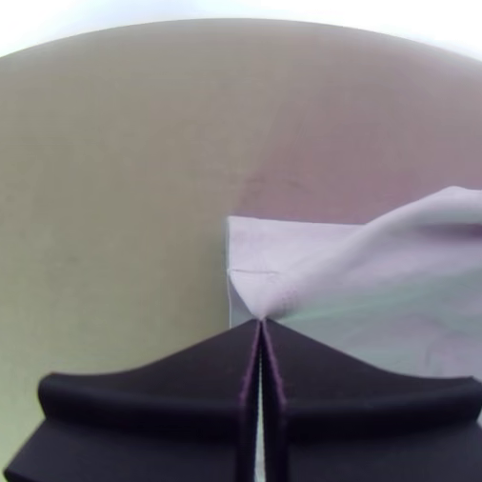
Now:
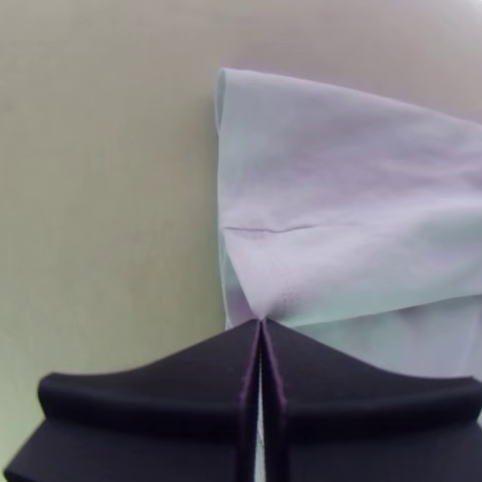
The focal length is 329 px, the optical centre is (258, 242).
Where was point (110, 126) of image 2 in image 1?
[154, 282]
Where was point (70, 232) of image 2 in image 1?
[133, 351]
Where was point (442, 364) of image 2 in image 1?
hidden
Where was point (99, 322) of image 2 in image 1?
hidden
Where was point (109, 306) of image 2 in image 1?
hidden
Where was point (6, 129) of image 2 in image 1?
[76, 275]
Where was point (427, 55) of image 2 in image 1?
[428, 175]
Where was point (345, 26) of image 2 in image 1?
[347, 165]
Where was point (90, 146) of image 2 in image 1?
[141, 295]
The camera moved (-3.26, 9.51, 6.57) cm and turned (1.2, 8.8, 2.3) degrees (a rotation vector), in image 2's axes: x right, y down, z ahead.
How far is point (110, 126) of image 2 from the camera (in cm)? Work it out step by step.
In image 1: (154, 282)
Lens distortion: too large to triangulate
Estimated depth ≈ 14.7 cm
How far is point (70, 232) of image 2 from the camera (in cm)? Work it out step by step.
In image 1: (133, 351)
Lens distortion: too large to triangulate
Estimated depth ≈ 14.1 cm
